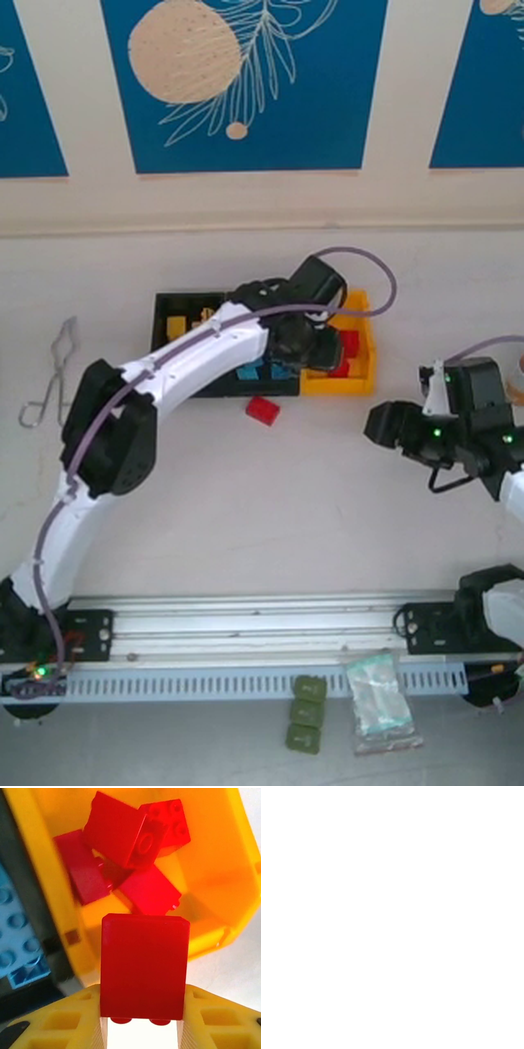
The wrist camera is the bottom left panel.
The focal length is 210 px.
Quick one: the red studded plastic brick at column 144, row 968 or the yellow plastic bin at column 236, row 869, which is farther out from the camera?
=> The yellow plastic bin.
How far is the yellow plastic bin at column 236, row 869 from the red studded plastic brick at column 144, row 968? A rough figure will do.
=> 4 in.
